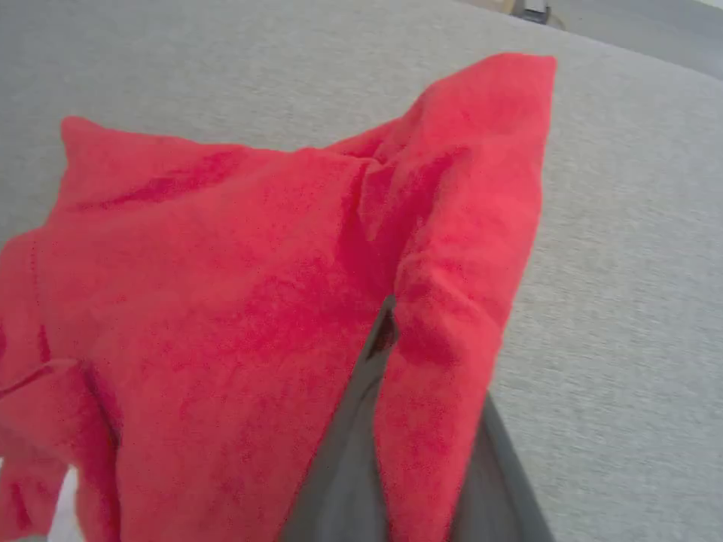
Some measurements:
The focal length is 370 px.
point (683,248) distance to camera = 8 in
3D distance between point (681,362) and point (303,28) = 12 in
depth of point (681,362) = 7 in
